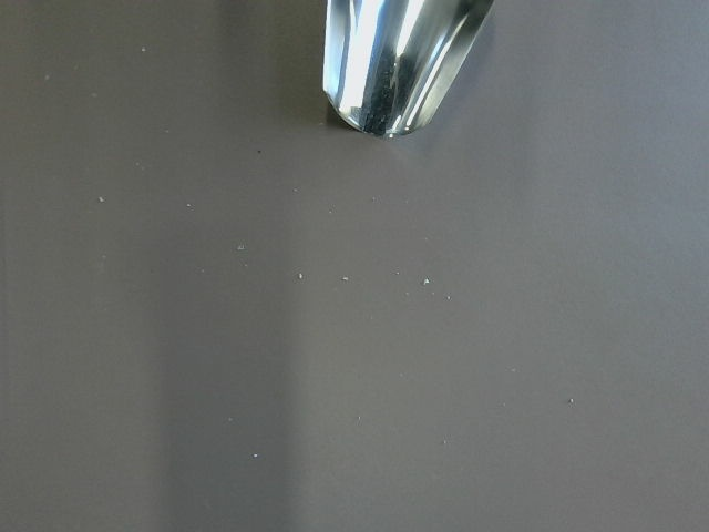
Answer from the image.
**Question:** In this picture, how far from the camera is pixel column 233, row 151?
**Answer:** 33 cm

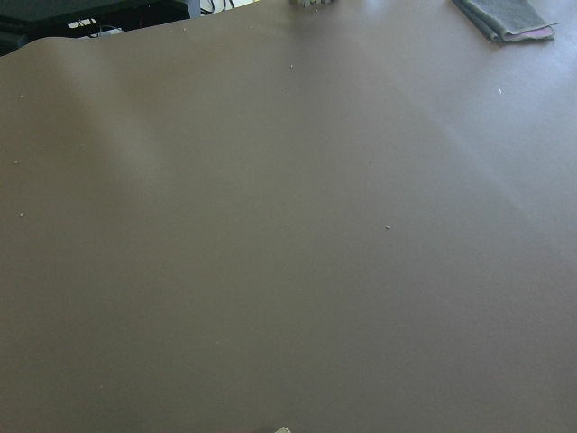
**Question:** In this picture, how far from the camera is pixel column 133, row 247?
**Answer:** 34 cm

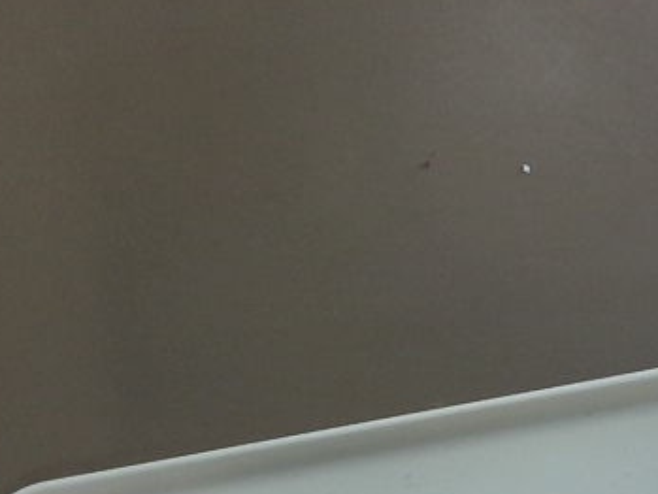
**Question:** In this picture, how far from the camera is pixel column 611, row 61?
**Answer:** 32 cm

